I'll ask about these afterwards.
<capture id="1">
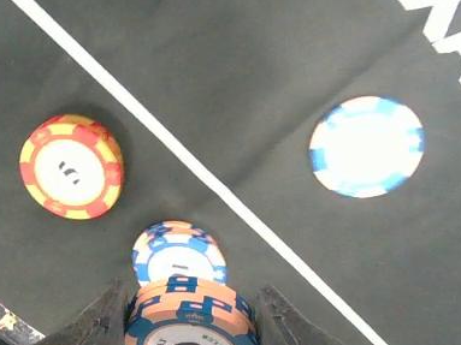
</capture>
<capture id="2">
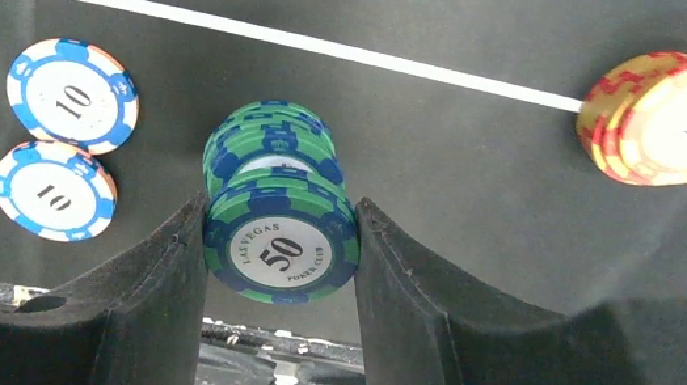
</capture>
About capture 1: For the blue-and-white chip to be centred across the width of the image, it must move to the left.
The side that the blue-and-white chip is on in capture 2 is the left.
